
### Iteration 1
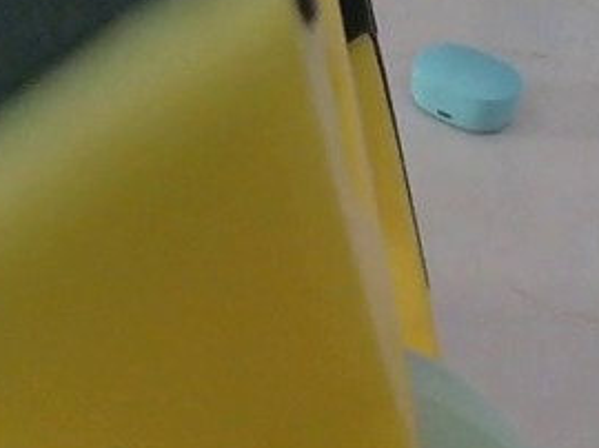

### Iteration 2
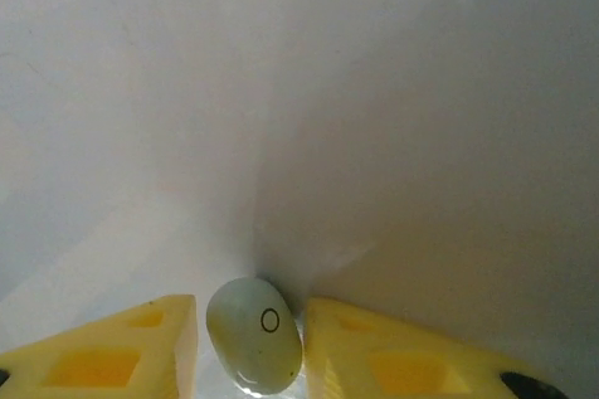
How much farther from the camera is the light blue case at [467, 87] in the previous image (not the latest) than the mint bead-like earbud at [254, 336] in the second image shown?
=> 36.1 cm
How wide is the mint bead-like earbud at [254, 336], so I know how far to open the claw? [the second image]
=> 1.5 cm
